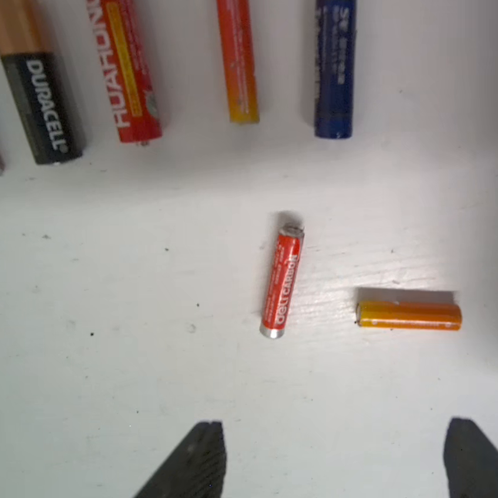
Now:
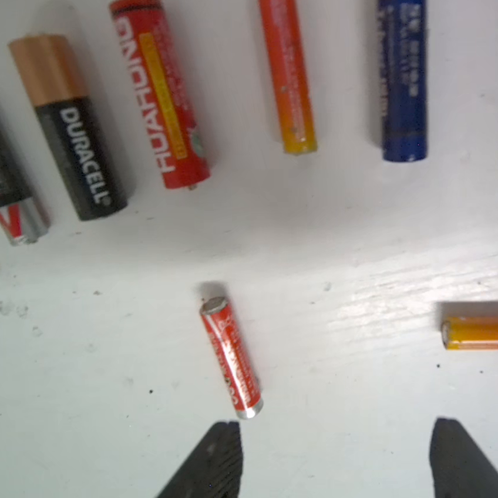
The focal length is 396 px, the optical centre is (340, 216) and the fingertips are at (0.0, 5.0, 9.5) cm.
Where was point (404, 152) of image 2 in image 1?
[332, 130]
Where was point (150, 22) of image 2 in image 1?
out of view
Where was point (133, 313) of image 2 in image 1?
[80, 258]
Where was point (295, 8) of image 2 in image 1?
out of view
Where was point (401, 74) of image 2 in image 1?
[332, 64]
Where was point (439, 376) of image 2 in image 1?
[356, 332]
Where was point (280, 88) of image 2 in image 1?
[229, 64]
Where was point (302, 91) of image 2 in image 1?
[248, 69]
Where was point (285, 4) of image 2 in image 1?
out of view
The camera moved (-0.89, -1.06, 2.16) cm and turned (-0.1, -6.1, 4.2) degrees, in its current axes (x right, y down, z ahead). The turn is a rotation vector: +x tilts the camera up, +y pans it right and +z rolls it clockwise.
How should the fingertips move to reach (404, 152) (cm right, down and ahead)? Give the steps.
In image 1: (332, 130)
Lens distortion: small
Corrected for the turn = (332, 130) rotated by (0.1, 6.1, -4.2) degrees = (368, 128)
Disparity in x = 368 - 404 = -36 px
Pixels from centre = 368 - 340 = 28 px
Depth = (focal length × move right - pixels from centre × move ahead) / disparity = (396 × (-0.89) - 28 × 2.16) / (-36) = (-352.44 - 60.48) / (-36) = -412.92 / (-36) = 11.5 cm
Right of the camera ≈ 1.9 cm
Down from the camera ≈ -1.7 cm
From the fingertips = (right, down, depth) - fingertips = (1.9, -1.7, 11.5) - (0.0, 5.0, 9.5) = (1.9, -6.7, 2.0) cm
Between the fingers? no
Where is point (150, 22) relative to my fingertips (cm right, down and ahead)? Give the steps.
In image 1: out of view, so can't triangulate
Estimated depth ≈ 10.1 cm
Right of the camera ≈ -4.8 cm
Down from the camera ≈ -4.6 cm
From the fingertips = (right, down, depth) - fingertips = (-4.8, -4.6, 10.1) - (0.0, 5.0, 9.5) = (-4.8, -9.6, 0.6) cm
Between the fingers? no
